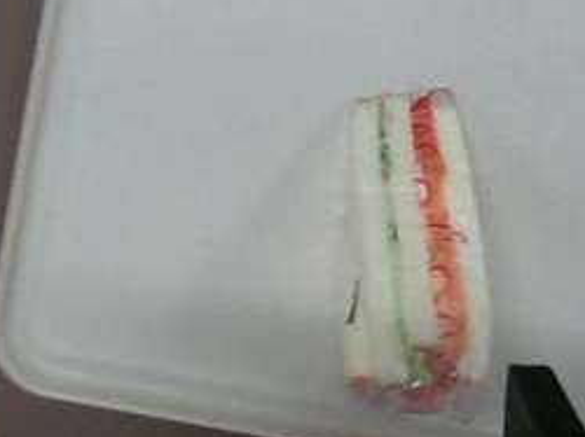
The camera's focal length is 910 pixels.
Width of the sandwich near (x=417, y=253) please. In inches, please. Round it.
2
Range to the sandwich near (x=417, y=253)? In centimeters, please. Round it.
38
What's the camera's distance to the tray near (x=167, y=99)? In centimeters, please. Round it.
44
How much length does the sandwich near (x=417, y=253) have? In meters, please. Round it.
0.14
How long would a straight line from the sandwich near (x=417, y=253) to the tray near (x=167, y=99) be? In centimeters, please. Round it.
14
